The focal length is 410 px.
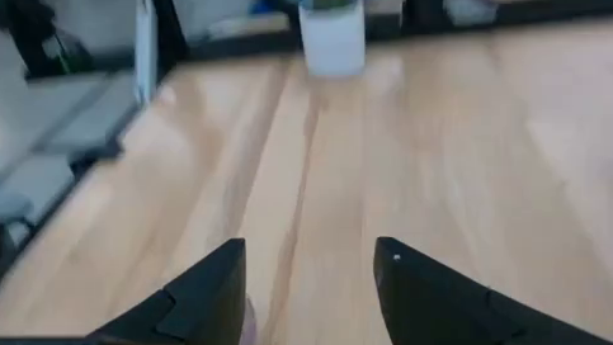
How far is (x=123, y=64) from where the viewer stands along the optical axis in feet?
2.033

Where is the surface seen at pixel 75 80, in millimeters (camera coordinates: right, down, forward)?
(-373, -149, 634)

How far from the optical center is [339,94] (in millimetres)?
467

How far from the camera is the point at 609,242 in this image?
0.266 meters

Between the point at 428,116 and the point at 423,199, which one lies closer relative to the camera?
the point at 423,199

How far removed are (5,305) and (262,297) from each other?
195 millimetres

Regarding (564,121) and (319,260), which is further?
(564,121)

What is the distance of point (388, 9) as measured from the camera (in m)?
0.580

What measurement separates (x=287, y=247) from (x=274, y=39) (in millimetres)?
380

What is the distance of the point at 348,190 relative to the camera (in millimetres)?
335

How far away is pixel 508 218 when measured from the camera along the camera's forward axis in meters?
0.291

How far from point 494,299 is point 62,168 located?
0.459 meters

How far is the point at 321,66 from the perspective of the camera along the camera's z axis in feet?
1.634

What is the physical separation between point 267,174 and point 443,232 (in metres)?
0.155

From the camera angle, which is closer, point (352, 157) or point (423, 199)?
point (423, 199)

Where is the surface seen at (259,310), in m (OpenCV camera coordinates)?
(-0.030, 0.087, 0.254)

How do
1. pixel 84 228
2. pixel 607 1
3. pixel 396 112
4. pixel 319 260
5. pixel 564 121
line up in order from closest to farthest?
pixel 319 260 < pixel 84 228 < pixel 564 121 < pixel 396 112 < pixel 607 1

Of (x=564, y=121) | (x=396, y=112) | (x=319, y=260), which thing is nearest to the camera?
(x=319, y=260)

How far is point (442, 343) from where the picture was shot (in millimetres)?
74

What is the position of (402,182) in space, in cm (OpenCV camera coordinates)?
(7.6, 0.8, 33.5)

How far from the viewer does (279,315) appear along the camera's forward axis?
25.0cm

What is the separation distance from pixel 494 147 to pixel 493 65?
15.8 cm

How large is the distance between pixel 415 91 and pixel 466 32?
160 millimetres
